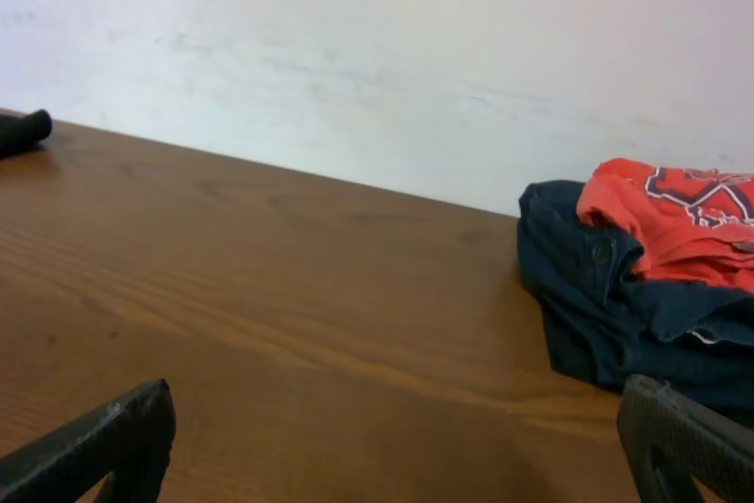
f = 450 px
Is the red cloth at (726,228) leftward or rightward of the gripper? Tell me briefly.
Going by the photo, right.
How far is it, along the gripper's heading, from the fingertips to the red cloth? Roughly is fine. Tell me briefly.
Still 26 centimetres.
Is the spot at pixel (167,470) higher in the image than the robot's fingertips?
No.
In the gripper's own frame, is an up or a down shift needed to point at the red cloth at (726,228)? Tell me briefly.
It's down.
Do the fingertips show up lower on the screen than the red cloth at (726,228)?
Yes.
